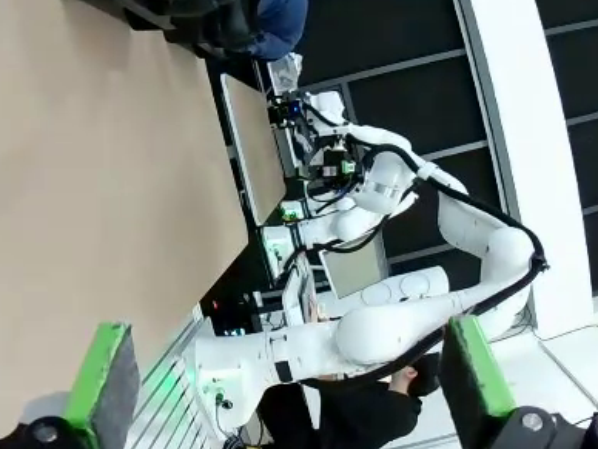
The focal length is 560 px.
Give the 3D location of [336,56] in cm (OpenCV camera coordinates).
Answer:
(32.3, -141.8, 458.2)

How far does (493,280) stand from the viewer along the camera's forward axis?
3.461ft

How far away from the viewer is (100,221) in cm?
52.7

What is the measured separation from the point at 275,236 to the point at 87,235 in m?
1.71

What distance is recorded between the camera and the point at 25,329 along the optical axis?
0.36 meters

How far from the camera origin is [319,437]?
234.1 cm

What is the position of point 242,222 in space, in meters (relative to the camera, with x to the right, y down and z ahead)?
(-0.123, -0.003, 1.221)

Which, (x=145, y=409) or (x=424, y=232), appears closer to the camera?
(x=145, y=409)

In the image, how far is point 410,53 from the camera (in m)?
4.52

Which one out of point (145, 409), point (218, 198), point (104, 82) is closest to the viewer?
point (104, 82)

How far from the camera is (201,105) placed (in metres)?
1.08

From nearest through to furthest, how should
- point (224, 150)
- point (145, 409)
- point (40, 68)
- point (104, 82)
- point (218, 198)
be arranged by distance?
point (40, 68) → point (104, 82) → point (145, 409) → point (218, 198) → point (224, 150)

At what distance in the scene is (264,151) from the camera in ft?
8.23

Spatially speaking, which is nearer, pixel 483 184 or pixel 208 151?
pixel 208 151

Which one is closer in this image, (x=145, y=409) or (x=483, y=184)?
(x=145, y=409)

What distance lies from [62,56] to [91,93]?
0.06 meters

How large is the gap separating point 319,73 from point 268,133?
80.24 inches

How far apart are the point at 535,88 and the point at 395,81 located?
119.0 centimetres

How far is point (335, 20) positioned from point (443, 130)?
131.6 cm

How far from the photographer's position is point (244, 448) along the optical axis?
1.13 m

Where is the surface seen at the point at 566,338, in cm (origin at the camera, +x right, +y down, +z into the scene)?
(216.7, 96.1, 414.9)

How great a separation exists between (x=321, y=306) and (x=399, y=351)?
2.03 meters

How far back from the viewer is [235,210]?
1177mm
